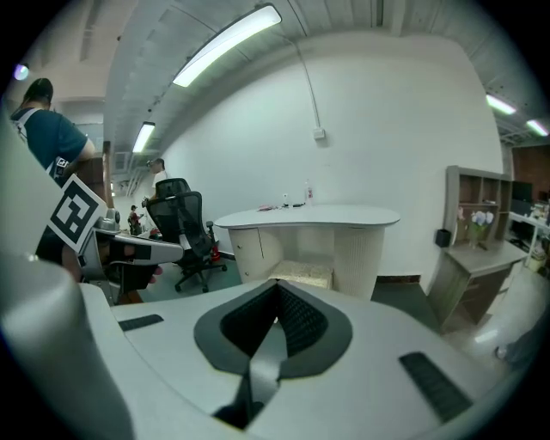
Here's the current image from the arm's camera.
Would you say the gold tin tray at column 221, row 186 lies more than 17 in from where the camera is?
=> no gold tin tray visible
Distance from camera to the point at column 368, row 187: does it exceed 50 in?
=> no
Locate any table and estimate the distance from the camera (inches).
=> column 318, row 216, 26.9 in
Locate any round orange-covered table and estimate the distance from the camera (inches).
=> no round orange-covered table visible
